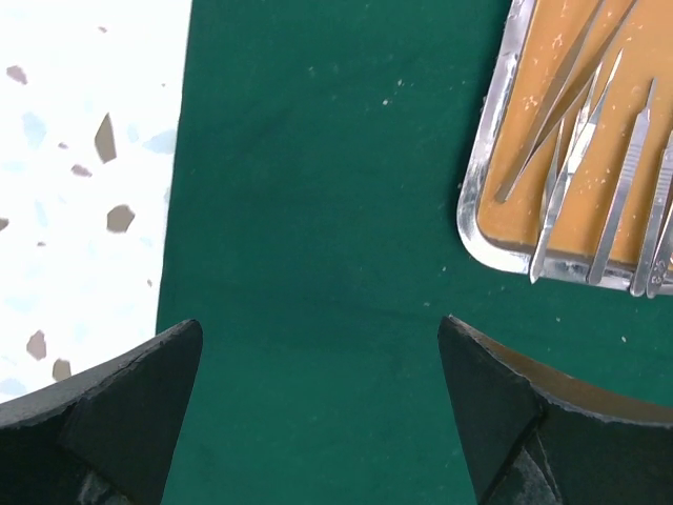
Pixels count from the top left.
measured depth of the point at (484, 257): 0.254 m.
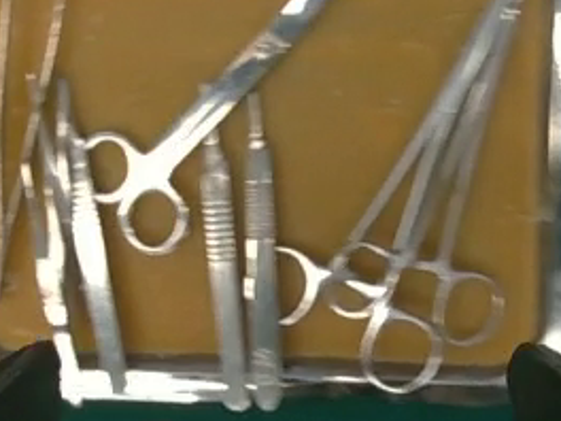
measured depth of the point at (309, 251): 0.319 m.
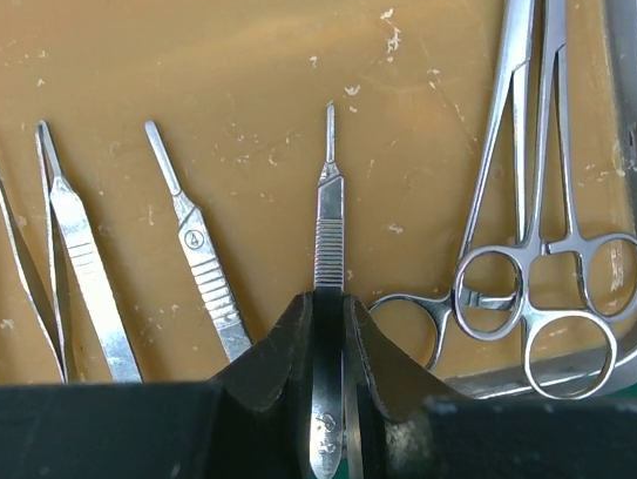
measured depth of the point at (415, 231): 0.145 m.
